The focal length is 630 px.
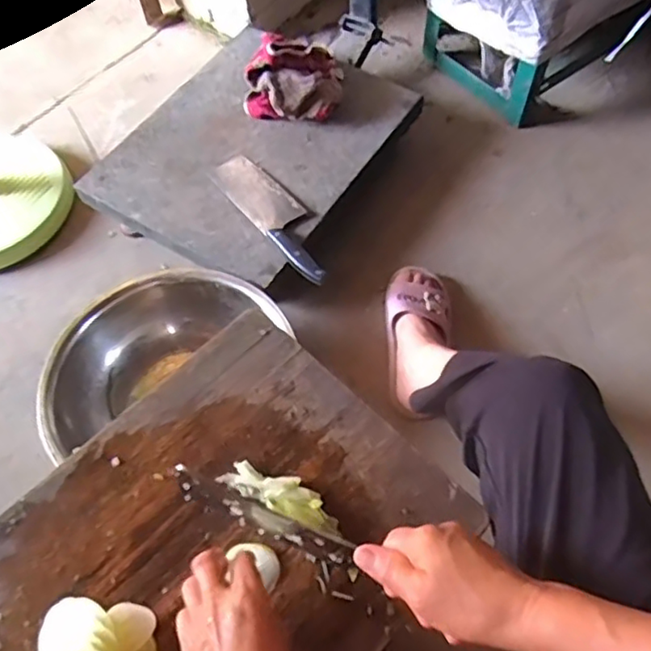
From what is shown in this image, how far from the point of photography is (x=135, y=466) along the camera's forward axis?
1.919 ft

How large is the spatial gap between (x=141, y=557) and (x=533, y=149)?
104.2 cm

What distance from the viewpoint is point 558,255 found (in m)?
1.104

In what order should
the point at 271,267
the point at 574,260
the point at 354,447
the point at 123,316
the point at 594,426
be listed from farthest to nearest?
1. the point at 574,260
2. the point at 271,267
3. the point at 123,316
4. the point at 354,447
5. the point at 594,426

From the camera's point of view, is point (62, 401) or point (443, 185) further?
point (443, 185)

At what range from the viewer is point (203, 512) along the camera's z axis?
1.857 feet

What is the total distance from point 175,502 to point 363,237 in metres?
0.729

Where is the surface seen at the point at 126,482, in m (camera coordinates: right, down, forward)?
(-0.183, 0.144, 0.578)

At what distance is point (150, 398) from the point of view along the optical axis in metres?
0.627

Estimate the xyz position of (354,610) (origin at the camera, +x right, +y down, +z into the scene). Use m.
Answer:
(0.024, 0.232, 0.513)

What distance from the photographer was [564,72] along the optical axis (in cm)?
129.2

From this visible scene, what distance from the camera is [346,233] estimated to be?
1188 mm

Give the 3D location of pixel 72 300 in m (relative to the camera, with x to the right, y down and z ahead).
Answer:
(-0.445, -0.045, 1.105)

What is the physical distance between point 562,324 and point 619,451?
0.609 metres

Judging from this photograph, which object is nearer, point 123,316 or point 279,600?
point 279,600

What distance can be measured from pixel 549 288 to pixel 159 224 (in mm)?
674

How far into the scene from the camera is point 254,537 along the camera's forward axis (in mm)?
539

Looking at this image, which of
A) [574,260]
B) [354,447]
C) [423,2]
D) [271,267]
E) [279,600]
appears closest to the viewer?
[279,600]

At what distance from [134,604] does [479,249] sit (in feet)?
2.799

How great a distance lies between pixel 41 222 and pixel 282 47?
53.2cm

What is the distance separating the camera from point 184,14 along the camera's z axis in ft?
4.817

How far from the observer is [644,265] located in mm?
1072

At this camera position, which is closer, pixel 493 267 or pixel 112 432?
pixel 112 432
